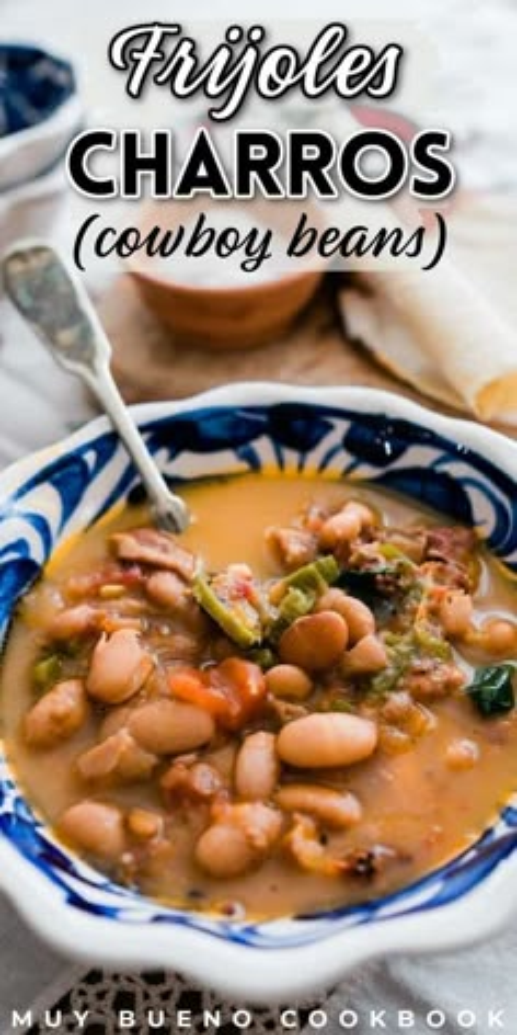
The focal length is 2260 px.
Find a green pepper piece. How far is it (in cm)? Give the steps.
Pixel: (228, 610)
Endpoints: (196, 575), (259, 641)
Span in the image = sqrt((259 - 196)^2 + (641 - 575)^2) = 91 px
True span ≈ 1.6 cm
Distance from the camera = focal length * true span / span in the image = 2260 * 1.6 / 91 = 39.7 cm
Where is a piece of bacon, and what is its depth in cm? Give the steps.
Pixel: (154, 551)
Endpoints: (110, 538), (193, 564)
Span in the image = sqrt((193 - 110)^2 + (564 - 538)^2) = 87 px
True span ≈ 1.6 cm
Distance from the camera = focal length * true span / span in the image = 2260 * 1.6 / 87 = 41.6 cm
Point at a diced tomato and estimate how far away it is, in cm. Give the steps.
Pixel: (222, 689)
Endpoints: (169, 683), (263, 698)
Span in the image = sqrt((263 - 169)^2 + (698 - 683)^2) = 95 px
True span ≈ 1.6 cm
Distance from the camera = focal length * true span / span in the image = 2260 * 1.6 / 95 = 38.1 cm
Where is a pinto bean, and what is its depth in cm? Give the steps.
Pixel: (327, 740)
Endpoints: (277, 746), (375, 735)
Span in the image = sqrt((375 - 277)^2 + (746 - 735)^2) = 99 px
True span ≈ 1.6 cm
Distance from the camera = focal length * true span / span in the image = 2260 * 1.6 / 99 = 36.5 cm
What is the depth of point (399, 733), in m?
0.377
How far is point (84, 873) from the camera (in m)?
0.354
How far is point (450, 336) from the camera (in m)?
0.478
